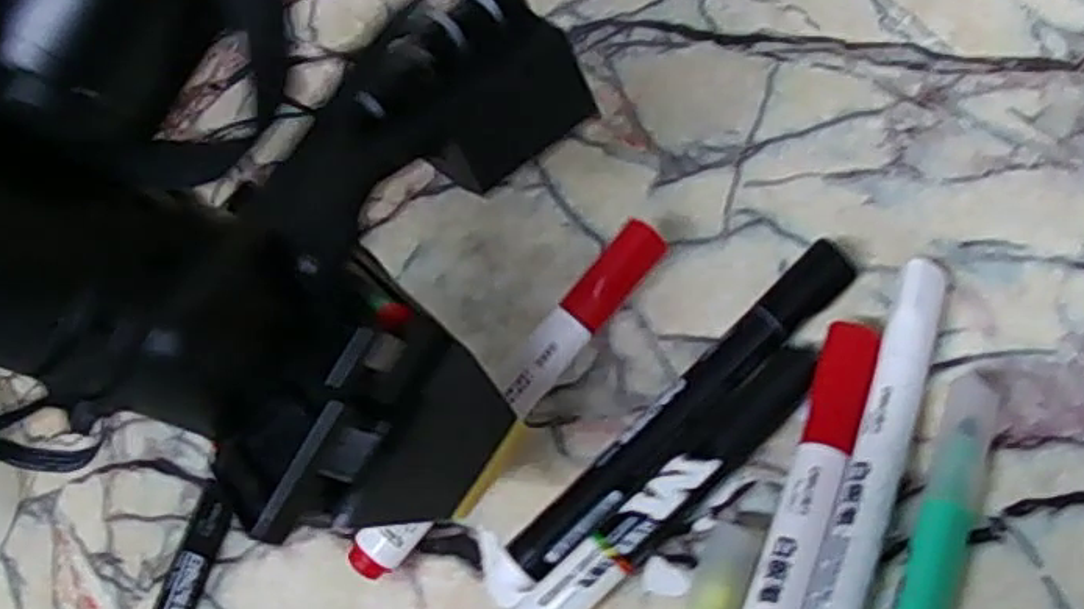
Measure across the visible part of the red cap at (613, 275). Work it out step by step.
Actual span ≈ 4.1 cm
Opposite edges: (576, 319), (654, 228)
Span in the image = √((654 − 576)² + (319 − 228)²) = 120 px
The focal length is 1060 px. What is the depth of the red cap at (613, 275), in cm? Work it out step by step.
Distance from the camera = focal length × actual span / span in the image = 1060 × 4.1 / 120 = 36.2 cm
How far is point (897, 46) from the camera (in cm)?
32.6
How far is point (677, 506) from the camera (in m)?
0.295
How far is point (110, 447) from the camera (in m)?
0.492
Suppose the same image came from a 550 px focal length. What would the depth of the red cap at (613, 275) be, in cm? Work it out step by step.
Distance from the camera = focal length × actual span / span in the image = 550 × 4.1 / 120 = 18.8 cm
